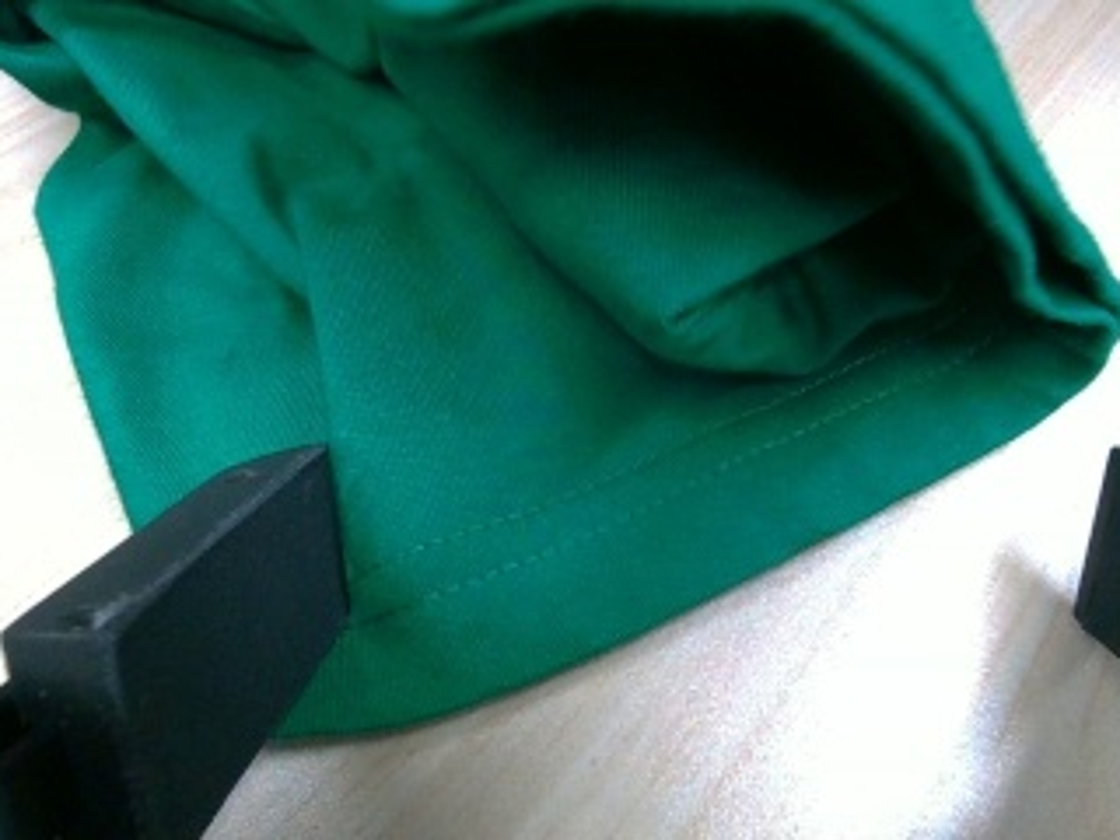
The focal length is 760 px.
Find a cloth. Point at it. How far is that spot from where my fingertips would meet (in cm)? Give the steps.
Where the fingertips would meet: pixel (708, 470), depth: about 11.4 cm
Cloth: pixel (603, 351), depth: about 9.7 cm
Ahead = object depth - fingertip depth = 9.7 - 11.4 = -1.7 cm
Right of the fingertips: about -1.5 cm
Down from the fingertips: about -1.6 cm
Distance = sqrt(ahead^2 + right^2 + down^2) = sqrt((-1.7)^2 + (-1.5)^2 + (-1.6)^2) = 2.8 cm
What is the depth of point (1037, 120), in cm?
13.8
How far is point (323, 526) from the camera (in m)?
0.080
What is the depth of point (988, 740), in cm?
8.9
